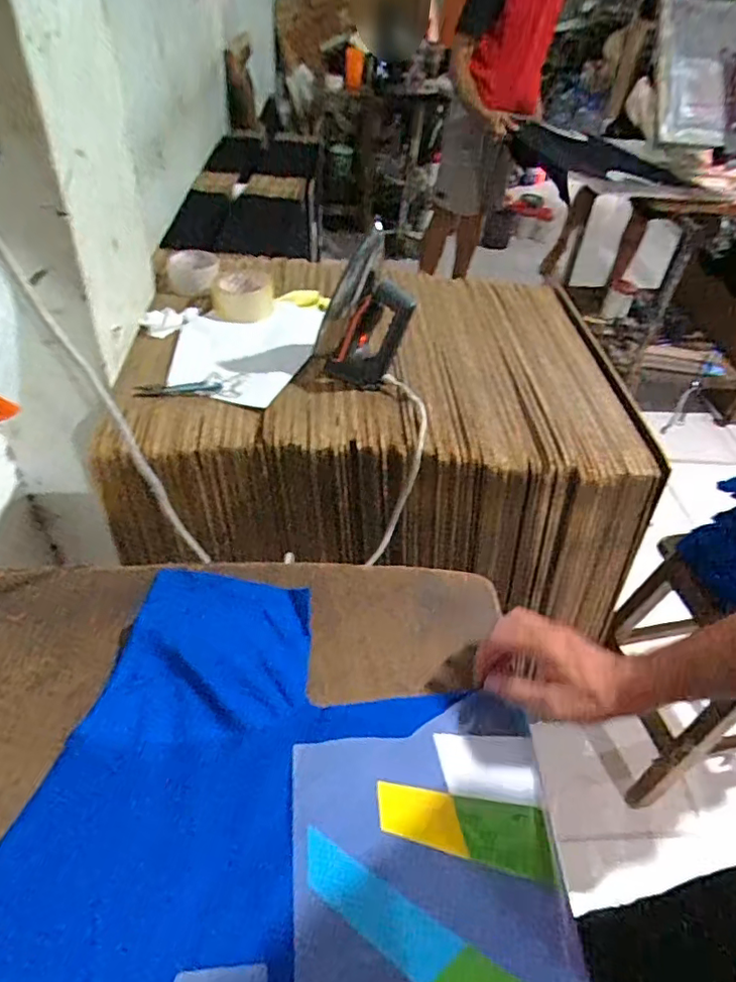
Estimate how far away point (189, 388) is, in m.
0.790
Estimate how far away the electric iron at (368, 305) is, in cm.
83.8
